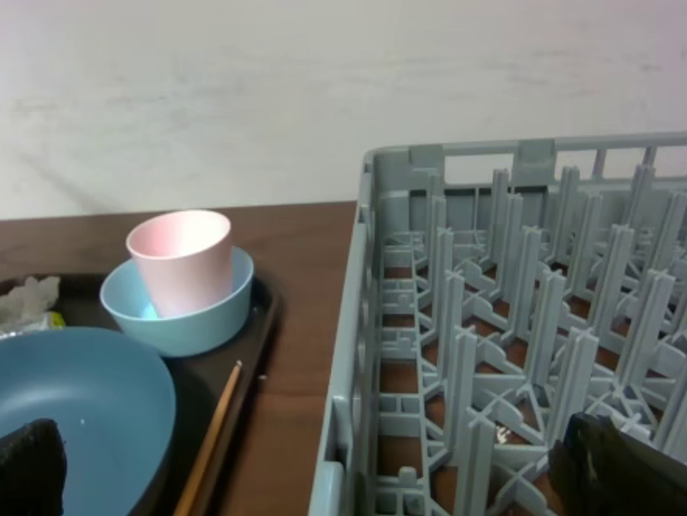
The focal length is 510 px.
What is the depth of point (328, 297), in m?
0.43
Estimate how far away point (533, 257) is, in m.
0.32
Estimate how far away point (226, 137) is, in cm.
59.0
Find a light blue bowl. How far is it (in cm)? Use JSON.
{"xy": [187, 334], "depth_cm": 36.0}
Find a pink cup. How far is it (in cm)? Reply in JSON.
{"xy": [170, 263], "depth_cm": 34.0}
